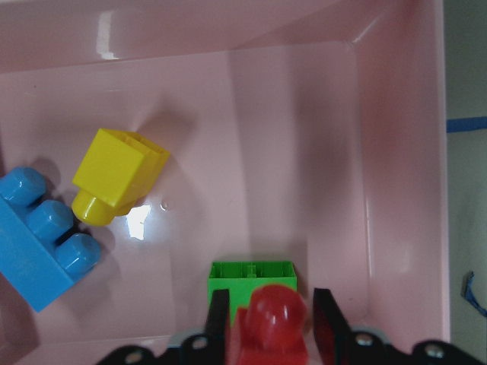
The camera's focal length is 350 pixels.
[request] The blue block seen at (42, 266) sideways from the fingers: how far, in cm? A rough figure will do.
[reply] left 16
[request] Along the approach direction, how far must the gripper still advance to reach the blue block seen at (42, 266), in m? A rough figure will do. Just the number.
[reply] 0.09
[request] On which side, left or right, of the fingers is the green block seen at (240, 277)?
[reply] left
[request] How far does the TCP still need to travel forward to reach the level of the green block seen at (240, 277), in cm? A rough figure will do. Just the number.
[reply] 10
